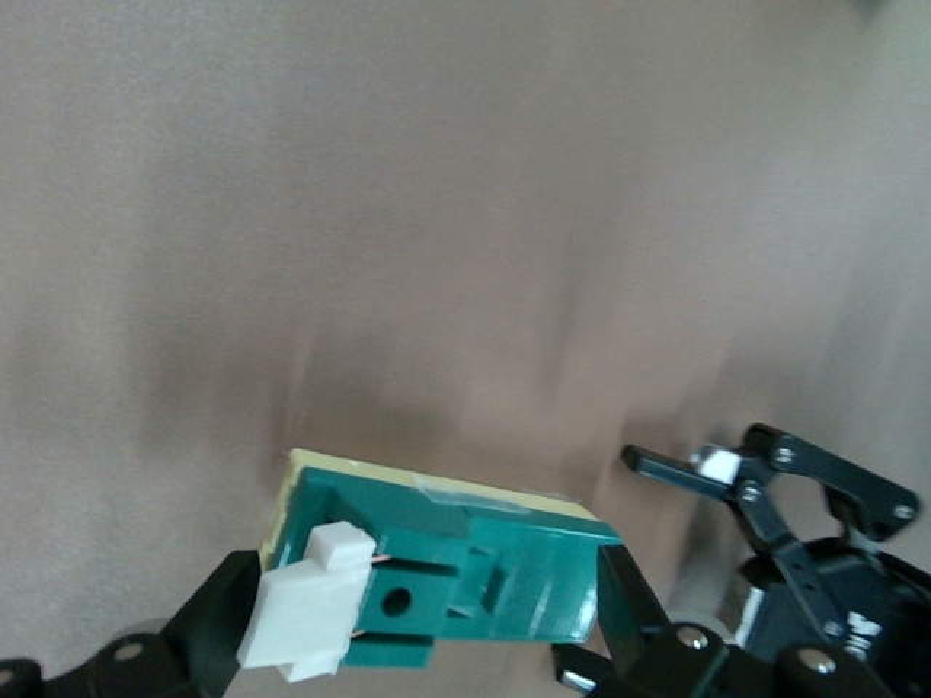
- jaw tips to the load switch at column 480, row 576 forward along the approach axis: 14 mm.
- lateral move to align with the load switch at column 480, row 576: 15 mm right.
